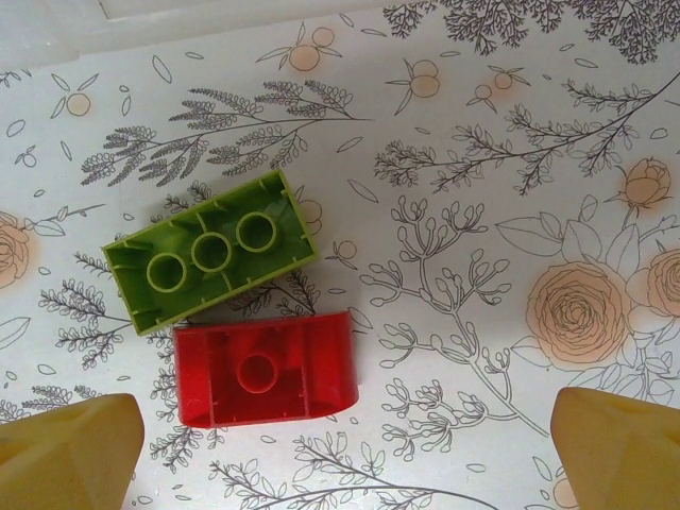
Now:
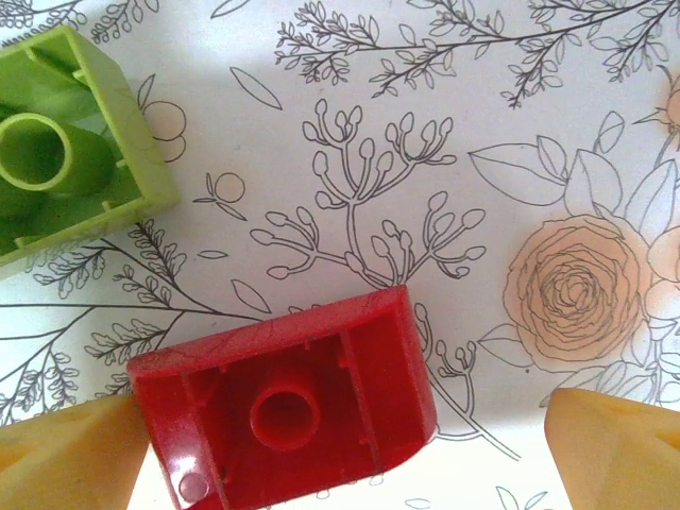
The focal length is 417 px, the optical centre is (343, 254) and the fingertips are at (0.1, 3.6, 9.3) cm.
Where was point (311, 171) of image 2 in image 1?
[397, 238]
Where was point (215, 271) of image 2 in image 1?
[337, 301]
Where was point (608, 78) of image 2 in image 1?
[583, 174]
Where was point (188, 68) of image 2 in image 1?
[323, 181]
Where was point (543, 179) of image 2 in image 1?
[546, 239]
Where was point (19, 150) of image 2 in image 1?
[246, 231]
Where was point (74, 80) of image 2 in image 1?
[280, 194]
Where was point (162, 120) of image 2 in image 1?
[308, 211]
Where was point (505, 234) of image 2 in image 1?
[523, 275]
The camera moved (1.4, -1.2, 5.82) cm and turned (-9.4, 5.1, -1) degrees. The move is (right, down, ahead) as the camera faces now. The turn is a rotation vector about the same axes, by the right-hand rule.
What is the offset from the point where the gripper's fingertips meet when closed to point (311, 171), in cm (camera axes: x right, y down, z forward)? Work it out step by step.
In image 1: (397, 238)
Lens distortion: small
Without the rotation = (397, 238) rotated by (9.4, -5.1, 1) degrees = (361, 169)
Parallax in x = 361 - 311 = 50 px
Pixels from centre = 361 - 343 = 18 px
Depth = (focal length * move right - pixels from centre * move ahead) / parallax = (417 * 1.4 - 18 * 5.82) / 50 = (583.8 - 104.76) / 50 = 479.04 / 50 = 9.6 cm
Right of the camera = (x - centre x) * depth / focal length = (311 - 343) * 9.6 / 417 = -0.7 cm
Down from the camera = (y - centre y) * depth / focal length = (171 - 254) * 9.6 / 417 = -1.9 cm
Offset = (right, down, depth) - fingertips = (-0.7, -1.9, 9.6) - (0.1, 3.6, 9.3) = (-0.8, -5.5, 0.3) cm
Would closing now pinch that exact spot? no
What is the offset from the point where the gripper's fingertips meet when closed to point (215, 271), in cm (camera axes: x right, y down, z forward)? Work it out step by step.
In image 1: (337, 301)
Lens distortion: small
Without the rotation = (337, 301) rotated by (9.4, -5.1, 1) degrees = (300, 232)
Parallax in x = 300 - 215 = 85 px
Pixels from centre = 300 - 343 = -43 px
Depth = (focal length * move right - pixels from centre * move ahead) / parallax = (417 * 1.4 - (-43) * 5.82) / 85 = (583.8 - (-250.26)) / 85 = 834.06 / 85 = 9.8 cm
Right of the camera = (x - centre x) * depth / focal length = (215 - 343) * 9.8 / 417 = -3.0 cm
Down from the camera = (y - centre y) * depth / focal length = (271 - 254) * 9.8 / 417 = 0.4 cm
Offset = (right, down, depth) - fingertips = (-3.0, 0.4, 9.8) - (0.1, 3.6, 9.3) = (-3.1, -3.2, 0.5) cm
Would closing now pinch that exact spot? no
